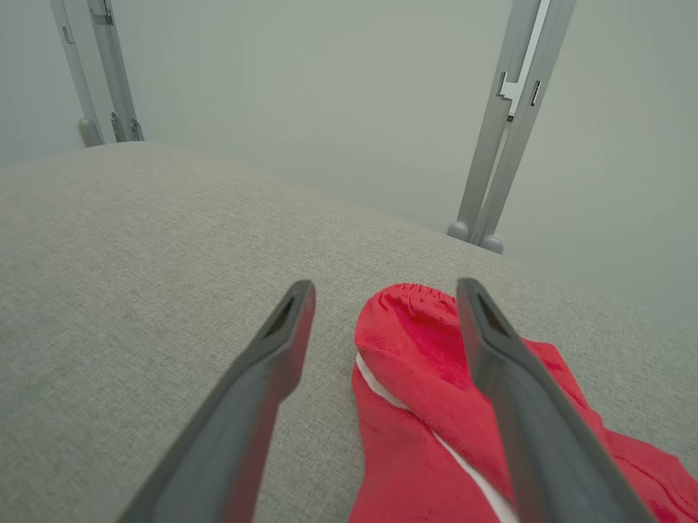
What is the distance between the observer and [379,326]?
0.195 meters

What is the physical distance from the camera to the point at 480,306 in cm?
9.3

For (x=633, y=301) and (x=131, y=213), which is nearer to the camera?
(x=131, y=213)

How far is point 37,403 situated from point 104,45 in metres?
1.074

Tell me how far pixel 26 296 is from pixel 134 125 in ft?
3.359

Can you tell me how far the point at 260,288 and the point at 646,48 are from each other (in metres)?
0.560

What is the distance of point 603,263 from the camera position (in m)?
0.571

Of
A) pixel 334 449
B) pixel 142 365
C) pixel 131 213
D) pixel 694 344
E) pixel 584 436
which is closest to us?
pixel 584 436

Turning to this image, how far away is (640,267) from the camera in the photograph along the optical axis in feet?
1.776

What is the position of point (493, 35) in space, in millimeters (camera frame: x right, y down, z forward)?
(217, -342, 518)

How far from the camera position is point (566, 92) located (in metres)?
0.494

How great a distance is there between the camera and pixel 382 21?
0.595 metres

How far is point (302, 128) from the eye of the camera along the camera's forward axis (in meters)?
0.790

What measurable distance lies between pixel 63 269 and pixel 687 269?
774 mm

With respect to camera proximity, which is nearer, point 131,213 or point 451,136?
point 131,213

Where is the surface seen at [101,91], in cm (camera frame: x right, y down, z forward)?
(-66.5, -45.7, 98.1)

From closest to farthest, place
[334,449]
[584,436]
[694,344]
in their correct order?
[584,436]
[334,449]
[694,344]

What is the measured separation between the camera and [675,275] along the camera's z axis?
0.519 meters

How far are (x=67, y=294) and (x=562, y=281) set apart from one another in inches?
16.62

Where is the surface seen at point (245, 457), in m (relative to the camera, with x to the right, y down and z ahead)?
(-0.018, 0.034, 0.063)

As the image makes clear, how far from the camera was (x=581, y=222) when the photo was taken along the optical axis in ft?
1.844

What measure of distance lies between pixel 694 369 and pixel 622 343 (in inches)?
2.08

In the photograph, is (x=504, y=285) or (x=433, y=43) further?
(x=433, y=43)
